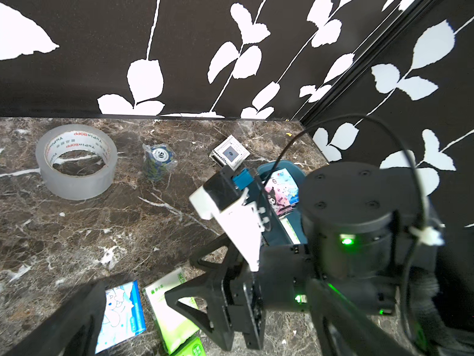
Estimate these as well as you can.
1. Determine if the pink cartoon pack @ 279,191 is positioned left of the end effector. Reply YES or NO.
NO.
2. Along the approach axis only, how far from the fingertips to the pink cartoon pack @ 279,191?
29.0 cm.
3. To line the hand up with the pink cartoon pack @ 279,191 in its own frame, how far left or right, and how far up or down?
13.9 cm to the right and 12.2 cm down.
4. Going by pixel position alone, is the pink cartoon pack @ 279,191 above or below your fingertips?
Above.
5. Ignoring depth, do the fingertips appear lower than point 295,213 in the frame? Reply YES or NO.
YES.
